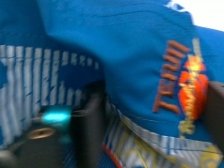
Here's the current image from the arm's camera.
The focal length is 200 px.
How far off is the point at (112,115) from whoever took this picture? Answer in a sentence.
The range from the camera to the point at (112,115) is 12 cm.
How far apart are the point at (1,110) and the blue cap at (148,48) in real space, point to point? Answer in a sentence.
The estimated distance from the blue cap at (148,48) to the point at (1,110) is 8 cm.
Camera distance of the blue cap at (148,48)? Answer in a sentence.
Seen from the camera, the blue cap at (148,48) lies at a depth of 10 cm.
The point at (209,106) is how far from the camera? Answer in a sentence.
From the lens, the point at (209,106) is about 10 cm away.
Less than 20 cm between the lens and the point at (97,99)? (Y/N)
Y.
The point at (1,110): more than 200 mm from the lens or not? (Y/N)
N.
